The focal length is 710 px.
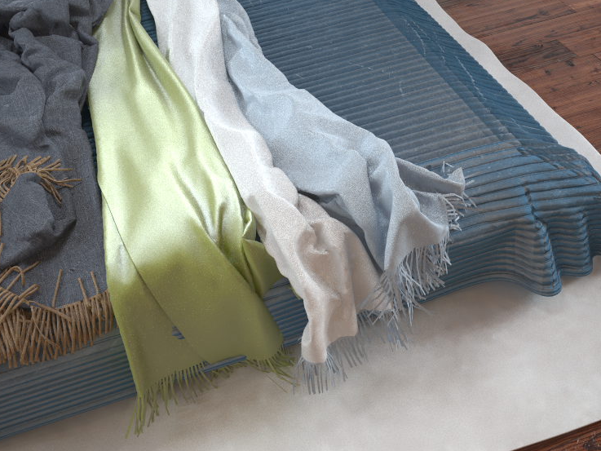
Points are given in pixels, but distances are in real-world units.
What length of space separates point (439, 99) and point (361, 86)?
0.69 feet

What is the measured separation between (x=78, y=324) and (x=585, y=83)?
1.67m

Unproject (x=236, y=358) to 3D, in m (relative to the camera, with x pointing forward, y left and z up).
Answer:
(1.55, 0.13, -0.27)

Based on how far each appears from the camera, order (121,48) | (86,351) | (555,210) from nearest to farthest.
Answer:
(86,351) < (555,210) < (121,48)

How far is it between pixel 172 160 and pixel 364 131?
424mm

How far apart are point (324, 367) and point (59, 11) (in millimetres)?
1236

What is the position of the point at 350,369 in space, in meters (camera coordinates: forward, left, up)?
(1.57, -0.10, -0.30)

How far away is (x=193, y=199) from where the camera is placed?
146cm

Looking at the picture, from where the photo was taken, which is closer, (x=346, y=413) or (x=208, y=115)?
(x=346, y=413)

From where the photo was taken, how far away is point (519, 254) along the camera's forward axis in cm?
158

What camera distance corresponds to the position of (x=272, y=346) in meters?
1.53

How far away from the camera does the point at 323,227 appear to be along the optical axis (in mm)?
1405

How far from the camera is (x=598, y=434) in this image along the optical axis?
143 cm

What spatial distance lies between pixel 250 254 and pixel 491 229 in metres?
0.52

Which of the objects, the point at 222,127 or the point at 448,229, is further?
the point at 222,127

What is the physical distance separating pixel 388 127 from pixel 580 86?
0.88 metres

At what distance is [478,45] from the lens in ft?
7.86

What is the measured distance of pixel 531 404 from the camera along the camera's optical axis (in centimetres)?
146

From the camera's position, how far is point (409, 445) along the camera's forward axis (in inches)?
56.3

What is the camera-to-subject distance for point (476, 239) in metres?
1.54

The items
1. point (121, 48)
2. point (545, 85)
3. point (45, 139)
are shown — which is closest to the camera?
point (45, 139)

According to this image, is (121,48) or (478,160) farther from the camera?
(121,48)

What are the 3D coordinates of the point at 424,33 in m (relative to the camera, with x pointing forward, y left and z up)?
(2.01, -0.36, 0.55)
